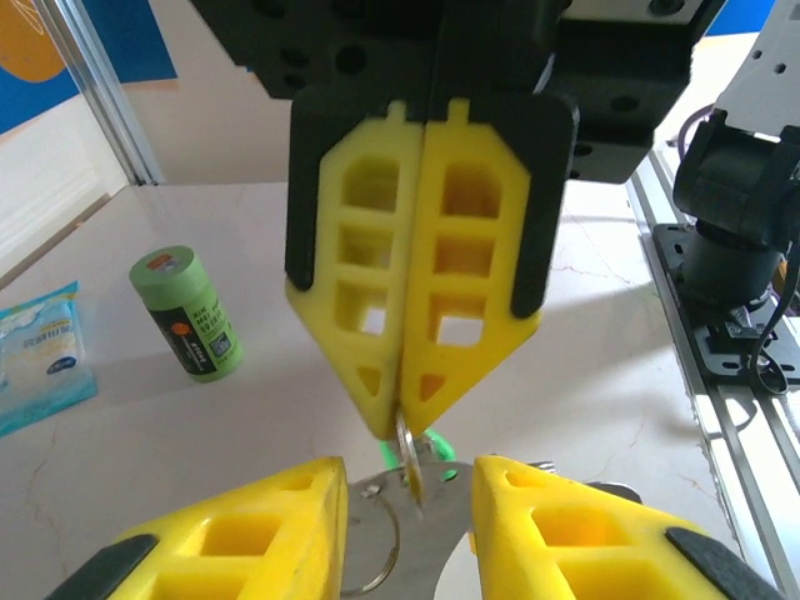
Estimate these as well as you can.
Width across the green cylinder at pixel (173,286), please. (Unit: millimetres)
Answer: 50 mm
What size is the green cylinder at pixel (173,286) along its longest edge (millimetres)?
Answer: 115 mm
